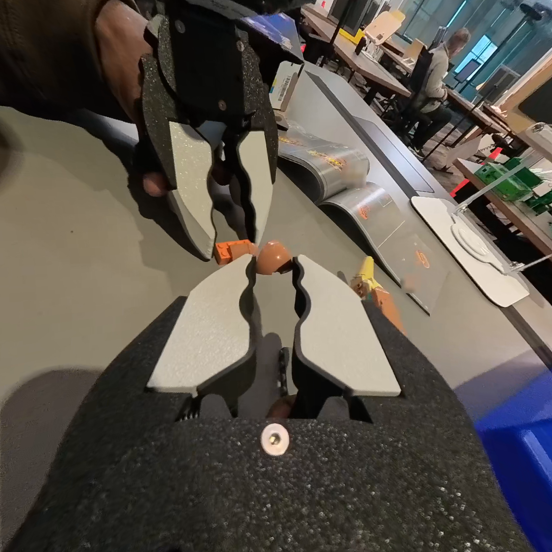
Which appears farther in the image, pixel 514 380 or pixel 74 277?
pixel 514 380

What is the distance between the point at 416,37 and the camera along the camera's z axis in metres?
4.837

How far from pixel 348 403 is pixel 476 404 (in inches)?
10.08

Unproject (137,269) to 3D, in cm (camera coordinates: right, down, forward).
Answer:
(-9.7, -0.5, 16.7)

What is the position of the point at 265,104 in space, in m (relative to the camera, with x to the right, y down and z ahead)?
(-0.009, -0.133, 0.183)

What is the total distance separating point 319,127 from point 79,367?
1.625 ft

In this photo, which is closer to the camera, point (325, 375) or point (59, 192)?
point (325, 375)

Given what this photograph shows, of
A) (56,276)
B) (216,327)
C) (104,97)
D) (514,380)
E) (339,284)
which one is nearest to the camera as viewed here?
(216,327)

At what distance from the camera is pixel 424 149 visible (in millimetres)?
3880

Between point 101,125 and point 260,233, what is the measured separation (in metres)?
0.188

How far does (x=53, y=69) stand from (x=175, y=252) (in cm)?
16.2

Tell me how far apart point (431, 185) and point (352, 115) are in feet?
0.812

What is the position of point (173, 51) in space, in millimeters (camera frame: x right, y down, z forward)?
(-60, -132, 138)

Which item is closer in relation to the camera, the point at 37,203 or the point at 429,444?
the point at 429,444

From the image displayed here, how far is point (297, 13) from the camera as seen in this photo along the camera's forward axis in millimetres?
1653

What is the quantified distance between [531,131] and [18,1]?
0.602 m

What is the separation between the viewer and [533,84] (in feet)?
1.239

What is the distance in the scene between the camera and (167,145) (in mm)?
149

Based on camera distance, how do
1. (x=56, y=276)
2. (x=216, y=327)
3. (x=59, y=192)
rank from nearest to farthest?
(x=216, y=327), (x=56, y=276), (x=59, y=192)

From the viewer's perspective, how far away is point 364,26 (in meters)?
3.368

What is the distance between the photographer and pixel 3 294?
0.130 meters

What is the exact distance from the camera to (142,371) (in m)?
0.067

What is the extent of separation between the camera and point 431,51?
263.8 cm
